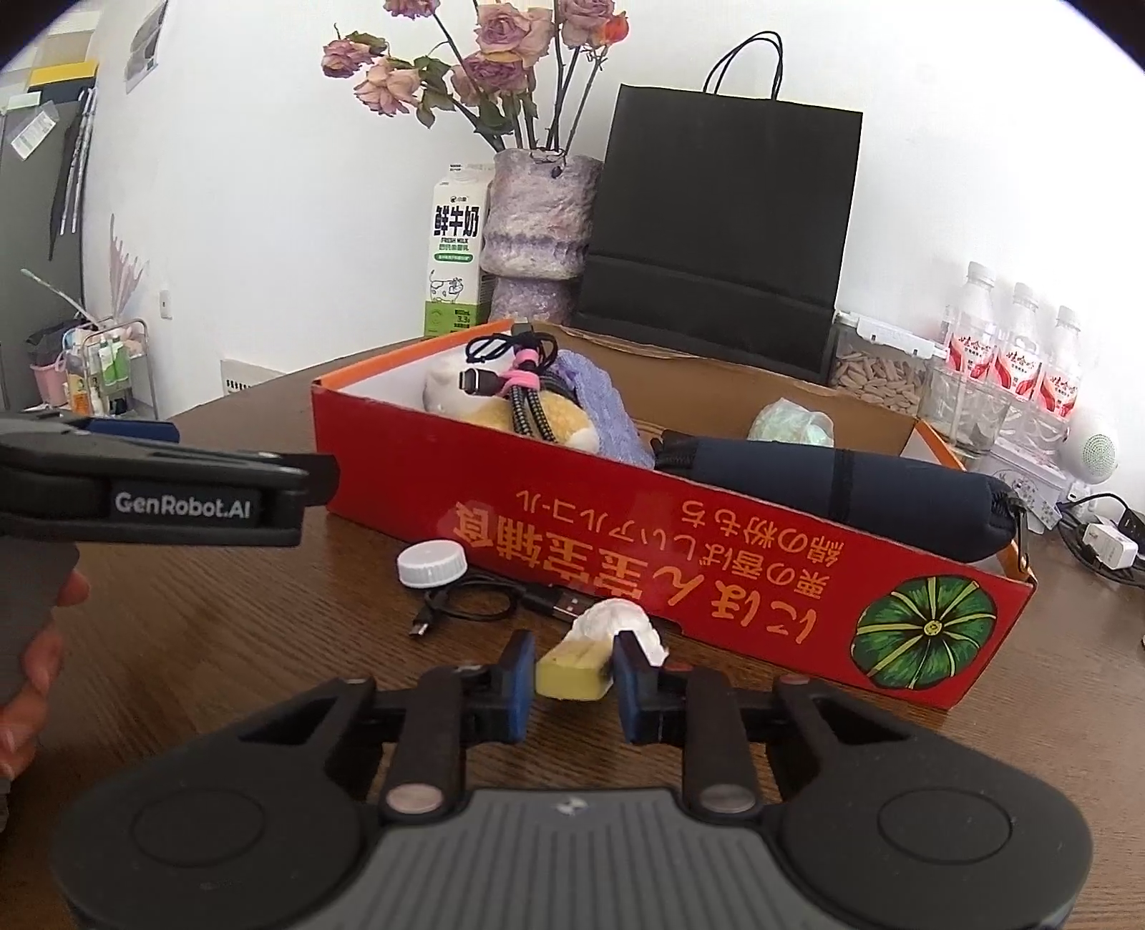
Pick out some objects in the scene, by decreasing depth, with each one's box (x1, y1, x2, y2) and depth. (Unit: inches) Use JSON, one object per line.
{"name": "milk carton", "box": [424, 165, 494, 336], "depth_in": 24.0}
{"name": "stone flower vase", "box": [482, 149, 603, 281], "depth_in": 19.9}
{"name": "black paper bag", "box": [573, 86, 862, 383], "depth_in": 17.3}
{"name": "clear plastic food container", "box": [829, 313, 947, 416], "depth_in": 16.8}
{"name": "clear plastic bottle", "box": [922, 262, 1010, 455], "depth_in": 14.7}
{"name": "plush toy", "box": [423, 349, 513, 419], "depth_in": 11.3}
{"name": "plush toy", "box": [457, 391, 600, 454], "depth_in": 10.3}
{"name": "white bottle cap", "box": [397, 539, 468, 589], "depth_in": 8.5}
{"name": "red cardboard box", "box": [312, 323, 1034, 708], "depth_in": 7.3}

